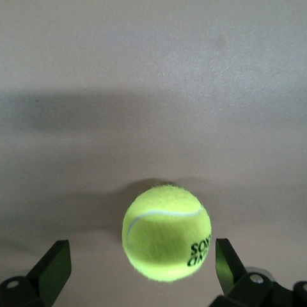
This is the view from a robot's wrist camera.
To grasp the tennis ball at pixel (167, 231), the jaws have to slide right.
